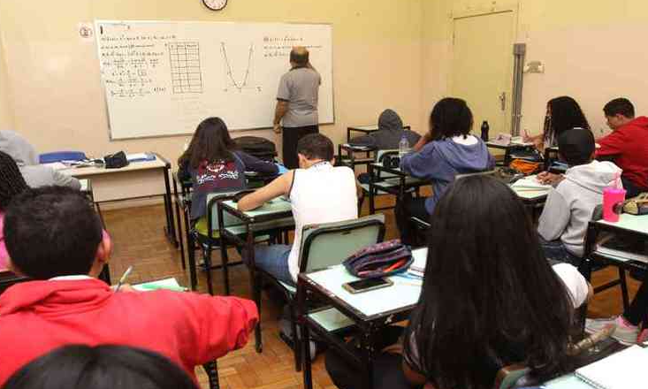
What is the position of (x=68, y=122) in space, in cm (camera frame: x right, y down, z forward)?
(-265, -75, 553)

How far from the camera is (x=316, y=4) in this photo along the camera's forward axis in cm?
639

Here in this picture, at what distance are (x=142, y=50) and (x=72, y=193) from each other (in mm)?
4802

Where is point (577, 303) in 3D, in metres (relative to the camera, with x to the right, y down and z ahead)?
(0.71, 0.31, 1.49)

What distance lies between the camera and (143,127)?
579cm

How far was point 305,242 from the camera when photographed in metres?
2.26

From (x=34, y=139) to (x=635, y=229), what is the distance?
534 cm

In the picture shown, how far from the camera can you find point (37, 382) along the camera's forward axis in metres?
0.50

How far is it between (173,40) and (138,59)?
1.41ft

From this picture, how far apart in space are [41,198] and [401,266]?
117cm

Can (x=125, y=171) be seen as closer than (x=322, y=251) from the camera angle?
No

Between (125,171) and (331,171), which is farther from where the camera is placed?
(125,171)

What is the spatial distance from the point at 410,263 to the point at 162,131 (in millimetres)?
4573

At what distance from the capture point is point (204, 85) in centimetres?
597

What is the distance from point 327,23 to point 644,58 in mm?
3423

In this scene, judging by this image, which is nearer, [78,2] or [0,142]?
[0,142]

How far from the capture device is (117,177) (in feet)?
13.7

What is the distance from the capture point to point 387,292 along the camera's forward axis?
1.72 m

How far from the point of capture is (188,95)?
19.4 feet

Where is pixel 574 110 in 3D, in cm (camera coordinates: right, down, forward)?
(223, -75, 477)

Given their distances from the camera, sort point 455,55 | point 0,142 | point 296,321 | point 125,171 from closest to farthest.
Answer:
1. point 296,321
2. point 0,142
3. point 125,171
4. point 455,55

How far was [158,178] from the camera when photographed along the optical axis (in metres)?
4.30

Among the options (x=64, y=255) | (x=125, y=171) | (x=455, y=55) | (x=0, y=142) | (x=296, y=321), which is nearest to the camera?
(x=64, y=255)
